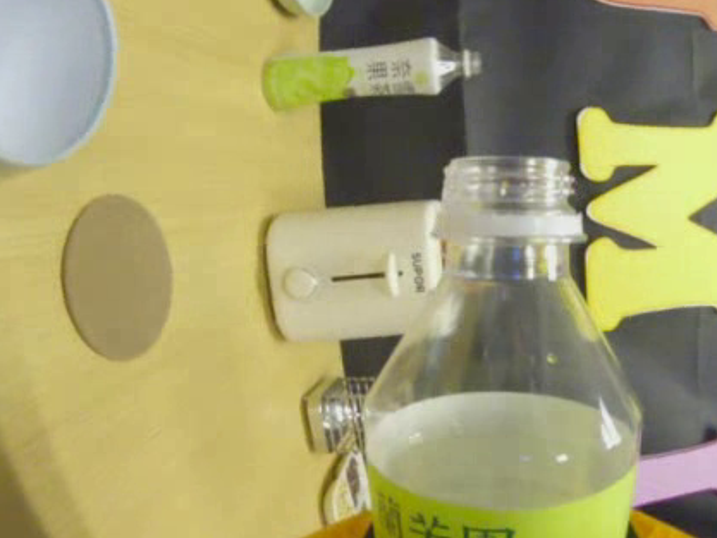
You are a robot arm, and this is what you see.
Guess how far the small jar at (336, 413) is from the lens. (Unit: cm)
47.8cm.
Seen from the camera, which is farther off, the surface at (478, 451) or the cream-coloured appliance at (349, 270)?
The cream-coloured appliance at (349, 270).
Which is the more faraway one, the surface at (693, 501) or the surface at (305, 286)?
The surface at (693, 501).
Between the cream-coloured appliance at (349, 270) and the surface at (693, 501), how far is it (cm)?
80.4cm.
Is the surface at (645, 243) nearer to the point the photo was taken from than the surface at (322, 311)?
No.
